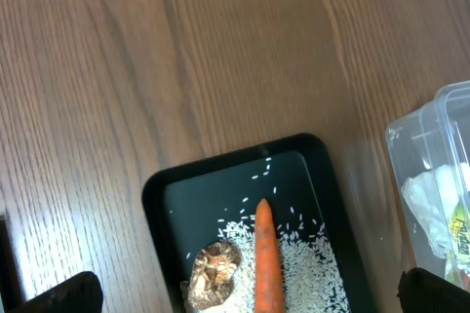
Tell the distance of the fingers tips to the shallow black tray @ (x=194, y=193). In centimetres, please.

23.6

The carrot: left or right of the hand?

right

By how much should the gripper move forward to bring its tips level with the carrot? In centimetres, please.

15.4

